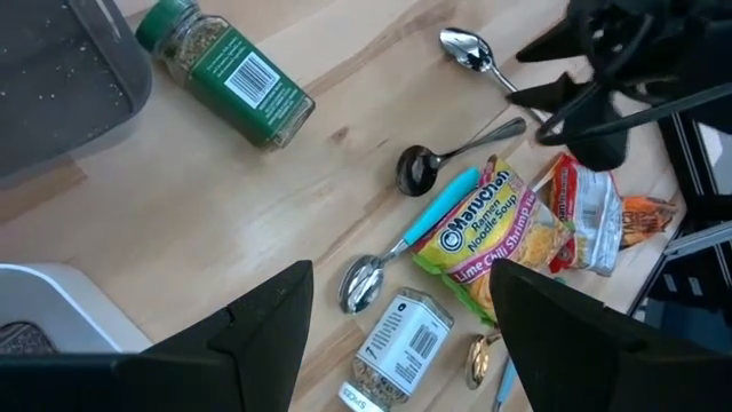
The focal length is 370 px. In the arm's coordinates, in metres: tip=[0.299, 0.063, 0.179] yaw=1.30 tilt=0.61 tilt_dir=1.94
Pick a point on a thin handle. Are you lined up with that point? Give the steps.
Thin handle: pixel (511, 129)
Where the gripper would land, going straight down: (258, 236)
Offset right in the picture ≈ 0.275 m
Offset up in the picture ≈ 0.108 m
Picture right, in the arm's axes = (cos(yaw), sin(yaw)) = (cos(1.30), sin(1.30)) = (0.267, 0.964)
Picture up, in the arm's axes = (-sin(yaw), cos(yaw)) = (-0.964, 0.267)
Move = offset right · picture right + offset up · picture up = 0.275 · (0.267, 0.964) + 0.108 · (-0.964, 0.267) = (-0.031, 0.294) m
Goal = tip + move = (0.299, 0.063) + (-0.031, 0.294) = (0.268, 0.357) m
Distance to move = √((-0.031)² + 0.294²) = 0.296 m
Lined up (within 0.02 m)? 0.296 ≥ 0.02, so no
